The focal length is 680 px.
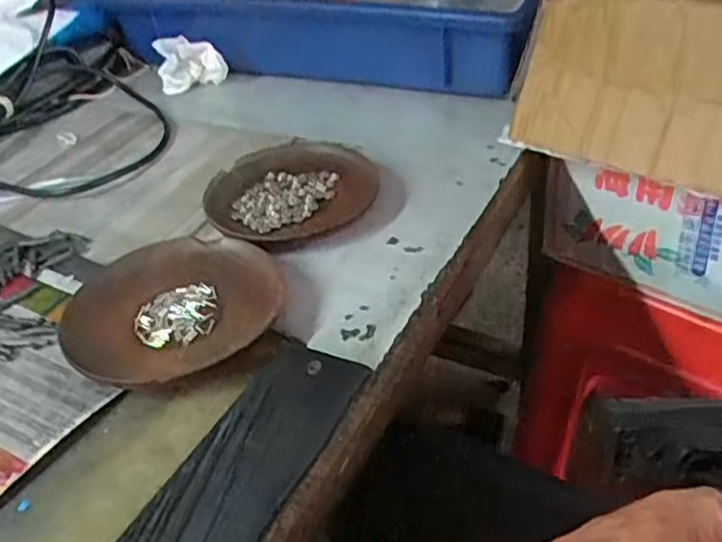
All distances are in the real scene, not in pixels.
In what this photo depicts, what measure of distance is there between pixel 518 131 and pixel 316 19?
223mm

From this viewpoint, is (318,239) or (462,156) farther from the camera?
(462,156)

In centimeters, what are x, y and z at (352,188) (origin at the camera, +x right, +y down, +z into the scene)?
(-0.6, -5.5, 44.9)

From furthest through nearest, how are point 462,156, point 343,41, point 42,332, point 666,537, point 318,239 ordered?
point 343,41 → point 462,156 → point 318,239 → point 42,332 → point 666,537

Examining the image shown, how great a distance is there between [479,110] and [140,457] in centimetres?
37.0

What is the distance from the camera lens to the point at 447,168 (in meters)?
0.463

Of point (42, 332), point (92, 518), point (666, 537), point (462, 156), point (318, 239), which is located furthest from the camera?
point (462, 156)

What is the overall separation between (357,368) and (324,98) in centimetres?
33.6

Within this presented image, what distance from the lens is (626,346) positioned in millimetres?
583

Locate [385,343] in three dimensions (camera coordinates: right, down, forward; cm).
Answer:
(1.2, 3.7, 34.6)

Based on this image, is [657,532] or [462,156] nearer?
[657,532]

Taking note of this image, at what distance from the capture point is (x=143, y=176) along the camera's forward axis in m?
0.509

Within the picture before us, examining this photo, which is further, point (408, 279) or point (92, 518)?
point (408, 279)

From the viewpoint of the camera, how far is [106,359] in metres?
0.338

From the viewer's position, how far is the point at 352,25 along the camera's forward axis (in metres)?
0.569

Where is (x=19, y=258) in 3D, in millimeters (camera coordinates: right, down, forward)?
(-217, -8, 434)

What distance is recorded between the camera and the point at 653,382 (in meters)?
0.581

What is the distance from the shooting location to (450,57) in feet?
1.747

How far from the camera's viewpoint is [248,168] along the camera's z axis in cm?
47.6

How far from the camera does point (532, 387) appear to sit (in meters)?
0.658

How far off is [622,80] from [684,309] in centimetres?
19.9

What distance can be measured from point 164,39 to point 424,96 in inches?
10.03

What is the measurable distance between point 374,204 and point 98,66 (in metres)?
0.384
